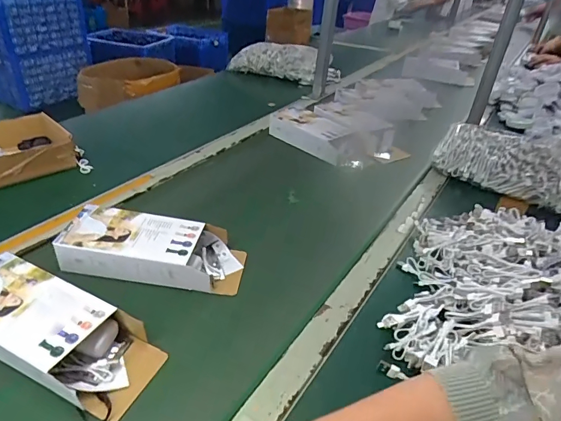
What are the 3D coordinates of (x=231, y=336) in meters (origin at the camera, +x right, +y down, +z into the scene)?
(-0.074, 0.191, 0.614)

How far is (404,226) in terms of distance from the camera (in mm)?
712

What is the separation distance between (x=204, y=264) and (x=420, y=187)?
46.9cm

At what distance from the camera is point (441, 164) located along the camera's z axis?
869 millimetres

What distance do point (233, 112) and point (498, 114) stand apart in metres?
0.820

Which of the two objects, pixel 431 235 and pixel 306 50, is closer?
pixel 431 235

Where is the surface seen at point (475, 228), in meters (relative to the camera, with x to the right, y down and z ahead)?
(0.293, 0.027, 0.633)

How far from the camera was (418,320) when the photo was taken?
0.509 m

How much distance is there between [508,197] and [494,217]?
220 millimetres

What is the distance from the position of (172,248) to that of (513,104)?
111.5 cm

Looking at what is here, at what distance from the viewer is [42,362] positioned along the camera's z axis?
393mm

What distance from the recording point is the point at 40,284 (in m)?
0.468

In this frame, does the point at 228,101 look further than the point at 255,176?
Yes

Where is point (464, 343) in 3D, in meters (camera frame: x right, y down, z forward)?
(0.204, 0.147, 0.466)

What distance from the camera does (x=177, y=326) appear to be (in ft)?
1.907

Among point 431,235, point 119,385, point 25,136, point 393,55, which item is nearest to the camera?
point 119,385

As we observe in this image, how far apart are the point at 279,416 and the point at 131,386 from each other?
6.38 inches

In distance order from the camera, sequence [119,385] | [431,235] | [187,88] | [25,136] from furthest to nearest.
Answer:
1. [187,88]
2. [25,136]
3. [431,235]
4. [119,385]

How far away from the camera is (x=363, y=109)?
1.092 m

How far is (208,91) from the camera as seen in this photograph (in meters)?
1.378

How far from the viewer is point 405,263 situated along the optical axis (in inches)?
24.57

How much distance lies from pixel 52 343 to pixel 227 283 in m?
0.232

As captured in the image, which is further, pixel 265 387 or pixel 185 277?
pixel 185 277
